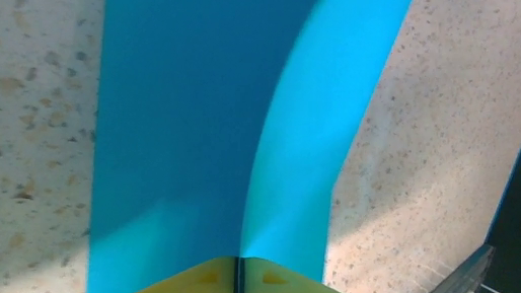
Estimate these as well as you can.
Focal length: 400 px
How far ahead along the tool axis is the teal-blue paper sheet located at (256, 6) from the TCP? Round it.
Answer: Approx. 0.05 metres.
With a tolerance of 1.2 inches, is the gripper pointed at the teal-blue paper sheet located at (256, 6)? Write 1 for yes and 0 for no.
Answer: 0
